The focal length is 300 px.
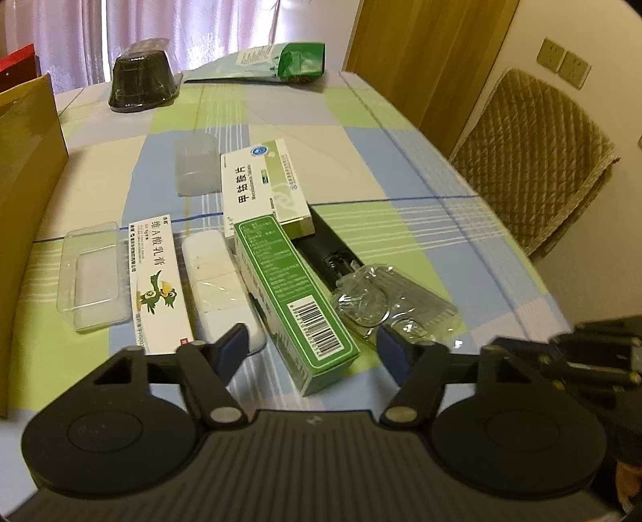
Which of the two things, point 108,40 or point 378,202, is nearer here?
point 378,202

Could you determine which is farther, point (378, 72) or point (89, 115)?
point (378, 72)

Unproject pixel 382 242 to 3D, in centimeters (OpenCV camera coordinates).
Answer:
(6.7, -1.4, 28.8)

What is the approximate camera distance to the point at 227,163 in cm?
28.4

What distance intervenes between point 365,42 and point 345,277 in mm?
628

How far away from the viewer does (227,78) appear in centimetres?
48.1

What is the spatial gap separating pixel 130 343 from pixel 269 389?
10.6 cm

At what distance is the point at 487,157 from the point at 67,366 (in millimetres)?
977

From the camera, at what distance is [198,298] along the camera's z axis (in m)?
0.20

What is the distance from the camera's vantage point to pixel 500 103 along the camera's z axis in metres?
0.65

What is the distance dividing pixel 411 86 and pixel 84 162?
2.568ft

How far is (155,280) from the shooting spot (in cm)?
18.9

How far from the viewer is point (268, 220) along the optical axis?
0.640ft

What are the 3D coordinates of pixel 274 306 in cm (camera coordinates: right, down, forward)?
(-2.2, 2.7, 16.0)

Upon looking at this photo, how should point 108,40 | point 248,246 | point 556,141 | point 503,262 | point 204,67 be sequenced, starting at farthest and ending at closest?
point 108,40, point 556,141, point 204,67, point 503,262, point 248,246

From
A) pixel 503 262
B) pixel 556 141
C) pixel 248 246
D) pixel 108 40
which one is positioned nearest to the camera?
pixel 248 246

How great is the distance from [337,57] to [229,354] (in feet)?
3.02

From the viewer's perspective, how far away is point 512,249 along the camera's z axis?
325mm

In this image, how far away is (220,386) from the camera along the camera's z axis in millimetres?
72

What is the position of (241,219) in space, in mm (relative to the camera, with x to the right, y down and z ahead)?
(-59, -30, 239)

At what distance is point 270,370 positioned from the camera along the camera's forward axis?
7.54 inches

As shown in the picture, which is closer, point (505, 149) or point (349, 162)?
point (349, 162)

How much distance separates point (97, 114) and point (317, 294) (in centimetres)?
48.2
